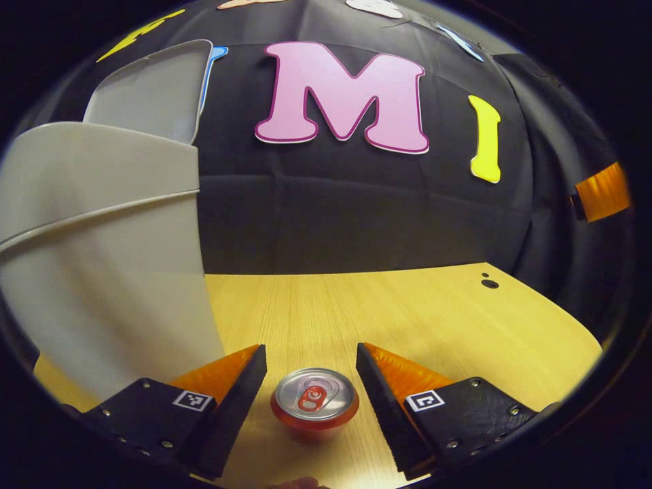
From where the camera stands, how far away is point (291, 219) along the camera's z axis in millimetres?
438

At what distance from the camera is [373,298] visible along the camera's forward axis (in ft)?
1.386

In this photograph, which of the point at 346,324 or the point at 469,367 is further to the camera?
the point at 346,324

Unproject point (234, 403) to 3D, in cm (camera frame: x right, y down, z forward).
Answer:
(-3.9, 8.2, 6.6)

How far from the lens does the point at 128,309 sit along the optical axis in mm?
72

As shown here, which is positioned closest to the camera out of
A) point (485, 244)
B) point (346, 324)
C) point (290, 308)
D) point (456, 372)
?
point (456, 372)

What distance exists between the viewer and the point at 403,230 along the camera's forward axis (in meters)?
0.493

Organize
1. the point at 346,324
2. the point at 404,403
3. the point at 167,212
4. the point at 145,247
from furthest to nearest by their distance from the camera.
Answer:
the point at 346,324, the point at 167,212, the point at 145,247, the point at 404,403

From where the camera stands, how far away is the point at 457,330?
1.008ft

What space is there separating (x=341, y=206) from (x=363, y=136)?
17.0cm

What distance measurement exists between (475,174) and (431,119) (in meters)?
0.205

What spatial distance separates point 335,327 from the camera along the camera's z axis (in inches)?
13.00

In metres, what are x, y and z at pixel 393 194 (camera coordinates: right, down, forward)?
(0.147, -0.122, 0.443)

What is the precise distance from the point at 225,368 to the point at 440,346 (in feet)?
1.033

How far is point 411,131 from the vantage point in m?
0.373

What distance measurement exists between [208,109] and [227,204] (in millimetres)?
231

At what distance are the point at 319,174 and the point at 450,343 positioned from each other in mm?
416

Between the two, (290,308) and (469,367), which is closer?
(469,367)

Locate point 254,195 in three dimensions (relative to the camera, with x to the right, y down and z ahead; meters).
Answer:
(-0.139, -0.109, 0.399)

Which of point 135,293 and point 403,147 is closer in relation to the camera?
point 135,293

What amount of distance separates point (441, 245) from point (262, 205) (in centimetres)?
46.4

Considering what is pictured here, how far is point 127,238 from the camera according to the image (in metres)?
0.074

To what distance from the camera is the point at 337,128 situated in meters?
0.356
